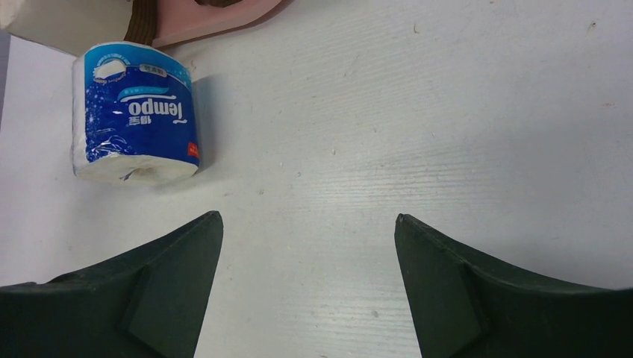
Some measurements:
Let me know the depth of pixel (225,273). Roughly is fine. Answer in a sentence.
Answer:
Pixel (225,273) lies at roughly 0.32 m from the camera.
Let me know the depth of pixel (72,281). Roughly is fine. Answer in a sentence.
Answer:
Pixel (72,281) lies at roughly 0.07 m from the camera.
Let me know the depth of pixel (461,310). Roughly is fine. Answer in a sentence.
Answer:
Pixel (461,310) lies at roughly 0.08 m from the camera.
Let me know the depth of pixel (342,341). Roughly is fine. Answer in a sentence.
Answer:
Pixel (342,341) lies at roughly 0.25 m from the camera.
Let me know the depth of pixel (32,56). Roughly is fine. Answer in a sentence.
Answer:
Pixel (32,56) lies at roughly 0.59 m from the camera.
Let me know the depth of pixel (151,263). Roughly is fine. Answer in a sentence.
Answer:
Pixel (151,263) lies at roughly 0.09 m from the camera.
